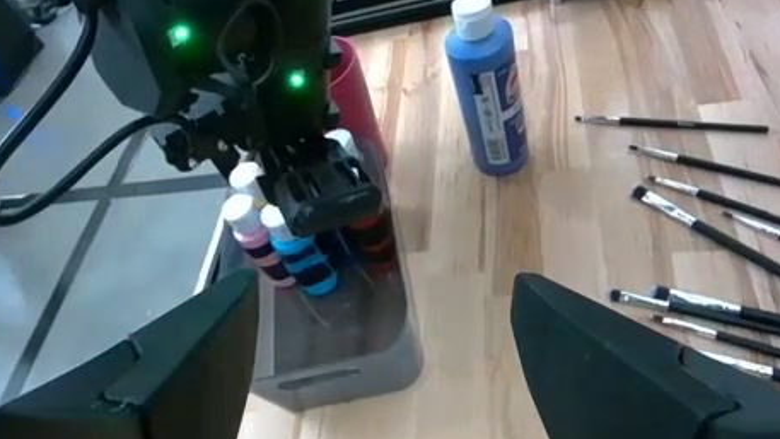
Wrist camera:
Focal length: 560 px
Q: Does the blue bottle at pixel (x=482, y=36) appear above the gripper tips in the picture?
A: Yes.
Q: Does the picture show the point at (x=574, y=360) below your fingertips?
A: Yes.
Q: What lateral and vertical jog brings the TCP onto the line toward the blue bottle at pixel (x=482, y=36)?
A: You'd go 9.0 centimeters right and 3.9 centimeters up.
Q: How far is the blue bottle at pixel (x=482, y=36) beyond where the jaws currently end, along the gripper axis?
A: The blue bottle at pixel (x=482, y=36): 31.7 centimeters.
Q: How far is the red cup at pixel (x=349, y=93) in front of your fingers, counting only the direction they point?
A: Approximately 36.6 centimeters.
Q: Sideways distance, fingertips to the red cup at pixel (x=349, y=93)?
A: 0.4 centimeters left.
